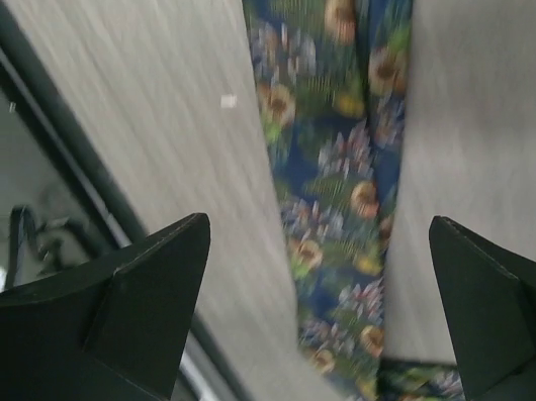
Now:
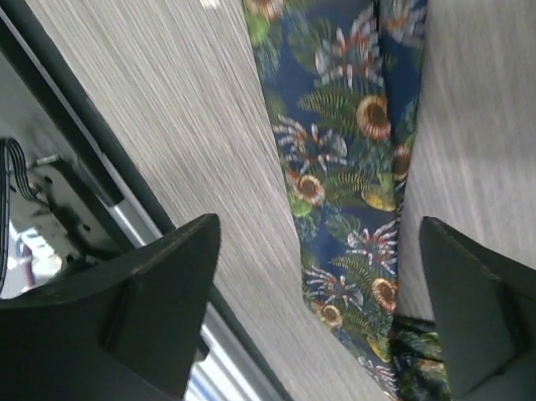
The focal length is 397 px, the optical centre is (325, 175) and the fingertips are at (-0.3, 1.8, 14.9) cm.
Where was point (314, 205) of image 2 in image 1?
[312, 267]
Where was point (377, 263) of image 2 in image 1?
[367, 313]
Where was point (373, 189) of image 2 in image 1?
[363, 256]
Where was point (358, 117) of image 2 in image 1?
[352, 199]
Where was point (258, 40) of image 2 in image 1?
[272, 138]
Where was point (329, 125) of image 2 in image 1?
[328, 204]
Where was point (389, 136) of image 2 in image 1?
[377, 213]
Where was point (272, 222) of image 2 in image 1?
[271, 277]
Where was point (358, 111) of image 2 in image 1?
[352, 194]
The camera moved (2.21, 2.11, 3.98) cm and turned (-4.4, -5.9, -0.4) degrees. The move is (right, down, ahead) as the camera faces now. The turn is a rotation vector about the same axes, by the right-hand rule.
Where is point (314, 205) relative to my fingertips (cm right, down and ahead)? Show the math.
Match in image 1: (312, 267)
Lens distortion: small
Without the rotation = (312, 267) rotated by (4.4, 5.9, 0.4) degrees = (352, 236)
Disparity in x = 352 - 314 = 38 px
Pixels from centre = 352 - 325 = 27 px
Depth = (focal length × move right - pixels from centre × move ahead) / disparity = (397 × 2.21 - 27 × 3.98) / 38 = (877.37 - 107.46) / 38 = 769.91 / 38 = 20.3 cm
Right of the camera = (x - centre x) × depth / focal length = (314 - 325) × 20.3 / 397 = -0.6 cm
Down from the camera = (y - centre y) × depth / focal length = (205 - 175) × 20.3 / 397 = 1.5 cm
Offset = (right, down, depth) - fingertips = (-0.6, 1.5, 20.3) - (-0.3, 1.8, 14.9) = (-0.3, -0.3, 5.4) cm
Between the fingers? no
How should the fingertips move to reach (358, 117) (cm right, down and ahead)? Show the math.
Match in image 1: (352, 199)
Lens distortion: small
Without the rotation = (352, 199) rotated by (4.4, 5.9, 0.4) degrees = (393, 169)
Disparity in y = 169 - 117 = 52 px
Pixels from centre = 169 - 175 = -6 px
Depth = (focal length × move down - pixels from centre × move ahead) / disparity = (397 × 2.11 - (-6) × 3.98) / 52 = (837.67 - (-23.88)) / 52 = 861.55 / 52 = 16.6 cm
Right of the camera = (x - centre x) × depth / focal length = (358 - 325) × 16.6 / 397 = 1.4 cm
Down from the camera = (y - centre y) × depth / focal length = (117 - 175) × 16.6 / 397 = -2.4 cm
Offset = (right, down, depth) - fingertips = (1.4, -2.4, 16.6) - (-0.3, 1.8, 14.9) = (1.7, -4.2, 1.7) cm
Between the fingers? no
